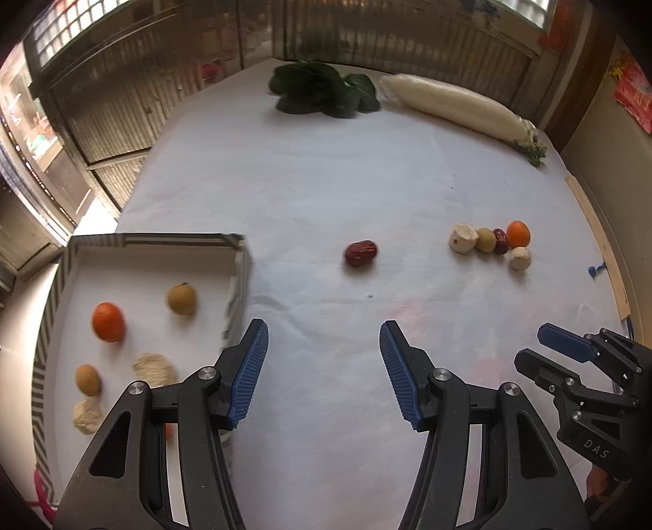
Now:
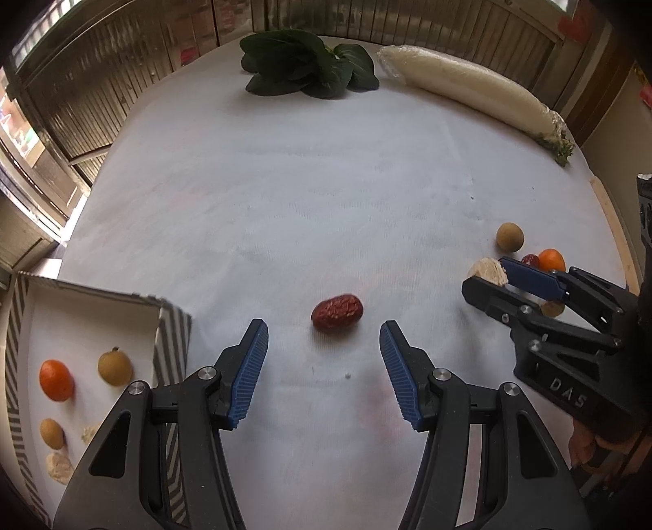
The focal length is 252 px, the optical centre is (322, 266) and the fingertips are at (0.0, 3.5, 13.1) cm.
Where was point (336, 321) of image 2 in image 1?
[361, 254]
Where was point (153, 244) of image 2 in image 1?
[214, 214]
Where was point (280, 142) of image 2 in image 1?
[309, 148]
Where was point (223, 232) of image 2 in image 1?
[275, 205]
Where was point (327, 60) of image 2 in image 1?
[341, 88]
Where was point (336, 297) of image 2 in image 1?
[360, 242]
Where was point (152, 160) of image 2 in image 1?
[202, 158]
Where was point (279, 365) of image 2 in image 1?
[319, 290]
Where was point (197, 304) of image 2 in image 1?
[257, 252]
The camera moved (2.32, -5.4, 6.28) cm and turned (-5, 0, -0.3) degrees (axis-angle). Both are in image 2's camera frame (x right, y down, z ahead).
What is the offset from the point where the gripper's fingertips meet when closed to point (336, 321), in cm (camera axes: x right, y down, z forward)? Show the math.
Same point in image 1: (361, 254)
Lens distortion: small
Corrected for the turn = (361, 254) rotated by (5, 0, 0.3) degrees = (361, 232)
Disparity in y = 232 − 321 = -89 px
Pixels from centre = 232 − 266 = -34 px
Depth = (focal length × move down − pixels from centre × move ahead) / disparity = (252 × (-5.4) − (-34) × 6.28) / (-89) = (-1360.8 − (-213.52)) / (-89) = -1147.28 / (-89) = 12.9 cm
Right of the camera = (x − centre x) × depth / focal length = (336 − 322) × 12.9 / 252 = 0.7 cm
Down from the camera = (y − centre y) × depth / focal length = (321 − 266) × 12.9 / 252 = 2.8 cm
Offset = (right, down, depth) − fingertips = (0.7, 2.8, 12.9) − (0.0, 3.5, 13.1) = (0.7, -0.7, -0.2) cm
Between the fingers? yes
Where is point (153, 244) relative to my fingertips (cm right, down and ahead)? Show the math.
Same point in image 1: (214, 214)
Lens distortion: too large to triangulate
Depth ≈ 15.8 cm
Right of the camera ≈ -12.8 cm
Down from the camera ≈ -1.7 cm
Offset = (right, down, depth) − fingertips = (-12.8, -1.7, 15.8) − (0.0, 3.5, 13.1) = (-12.8, -5.2, 2.7) cm
Between the fingers? no
